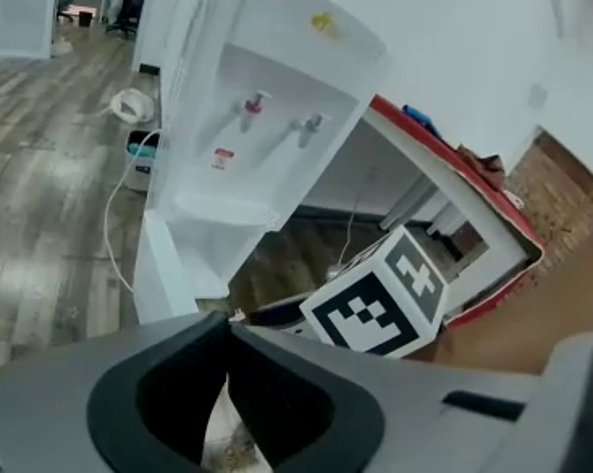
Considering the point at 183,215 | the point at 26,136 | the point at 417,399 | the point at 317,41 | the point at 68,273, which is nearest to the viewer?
the point at 417,399

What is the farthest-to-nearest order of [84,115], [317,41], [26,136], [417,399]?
[84,115] → [26,136] → [317,41] → [417,399]

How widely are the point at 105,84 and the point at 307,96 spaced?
2060 millimetres

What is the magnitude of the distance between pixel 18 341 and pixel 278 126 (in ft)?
2.741

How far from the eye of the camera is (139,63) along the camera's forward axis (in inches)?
68.39

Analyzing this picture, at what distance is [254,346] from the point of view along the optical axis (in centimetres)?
9.2

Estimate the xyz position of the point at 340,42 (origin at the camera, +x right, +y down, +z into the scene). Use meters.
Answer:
(0.075, -0.262, 0.287)

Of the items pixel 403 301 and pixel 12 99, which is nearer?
pixel 403 301

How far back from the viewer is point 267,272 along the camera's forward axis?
1.031 metres

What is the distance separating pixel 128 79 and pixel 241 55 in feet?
7.301

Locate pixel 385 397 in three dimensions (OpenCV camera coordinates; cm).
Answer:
(2.4, 4.0, 5.7)

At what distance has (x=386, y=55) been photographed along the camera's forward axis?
0.330 m

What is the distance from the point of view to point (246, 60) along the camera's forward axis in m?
0.265

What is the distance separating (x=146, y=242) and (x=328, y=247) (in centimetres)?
108.2

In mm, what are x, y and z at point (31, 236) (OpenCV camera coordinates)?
(-866, 25, 511)

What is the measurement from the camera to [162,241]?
397 millimetres

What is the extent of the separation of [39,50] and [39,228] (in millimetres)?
2362

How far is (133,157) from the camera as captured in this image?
30.43 inches

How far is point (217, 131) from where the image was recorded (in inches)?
13.95

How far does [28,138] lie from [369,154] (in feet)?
5.847

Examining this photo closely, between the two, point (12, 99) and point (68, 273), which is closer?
point (68, 273)

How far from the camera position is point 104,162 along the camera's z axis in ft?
2.912

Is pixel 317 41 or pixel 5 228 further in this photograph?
pixel 5 228
